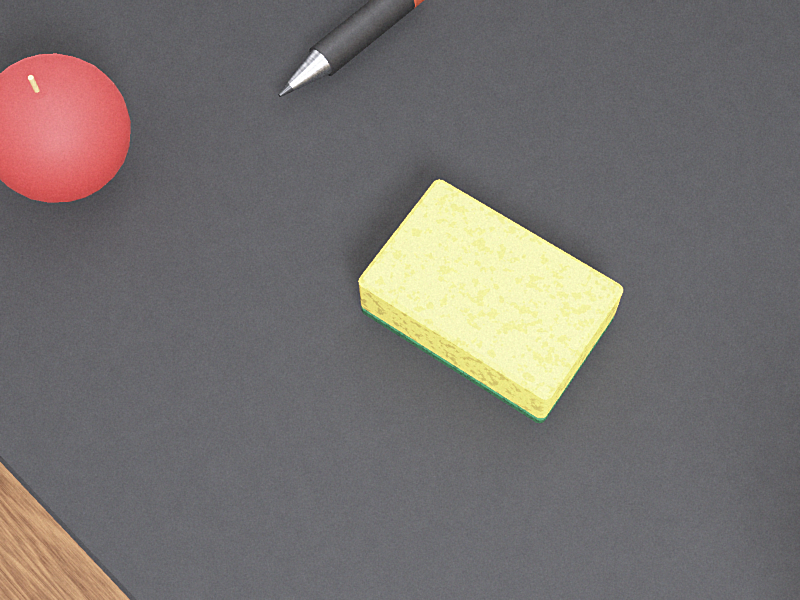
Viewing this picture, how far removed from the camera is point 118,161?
60.9 centimetres

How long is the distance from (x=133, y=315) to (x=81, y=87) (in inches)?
4.26

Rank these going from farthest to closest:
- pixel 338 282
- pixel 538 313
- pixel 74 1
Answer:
1. pixel 74 1
2. pixel 338 282
3. pixel 538 313

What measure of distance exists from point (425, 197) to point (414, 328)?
0.062 m

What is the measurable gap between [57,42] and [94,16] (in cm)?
2.4

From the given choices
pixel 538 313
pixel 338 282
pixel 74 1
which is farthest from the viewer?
pixel 74 1

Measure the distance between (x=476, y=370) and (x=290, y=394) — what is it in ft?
0.284

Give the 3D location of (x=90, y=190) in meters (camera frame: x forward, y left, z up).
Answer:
(0.609, 0.147, 0.052)

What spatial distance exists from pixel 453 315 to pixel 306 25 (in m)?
0.199

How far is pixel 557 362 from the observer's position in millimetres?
558

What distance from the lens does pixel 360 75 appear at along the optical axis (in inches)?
26.07

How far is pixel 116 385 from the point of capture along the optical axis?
593mm

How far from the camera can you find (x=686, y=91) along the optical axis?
2.151 ft

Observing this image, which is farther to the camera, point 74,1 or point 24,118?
point 74,1

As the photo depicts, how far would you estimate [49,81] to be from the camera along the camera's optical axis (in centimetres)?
58.6

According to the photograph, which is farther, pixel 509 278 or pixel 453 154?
pixel 453 154

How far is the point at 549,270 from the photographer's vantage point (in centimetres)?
57.7

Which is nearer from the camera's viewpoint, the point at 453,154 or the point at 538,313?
the point at 538,313

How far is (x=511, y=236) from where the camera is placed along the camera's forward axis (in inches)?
23.00

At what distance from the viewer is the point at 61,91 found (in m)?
0.584

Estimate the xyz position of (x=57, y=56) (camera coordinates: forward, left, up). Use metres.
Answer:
(0.601, 0.160, 0.114)

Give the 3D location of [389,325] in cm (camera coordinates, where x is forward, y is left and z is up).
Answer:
(59.8, 0.5, -1.2)

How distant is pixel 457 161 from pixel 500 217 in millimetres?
63
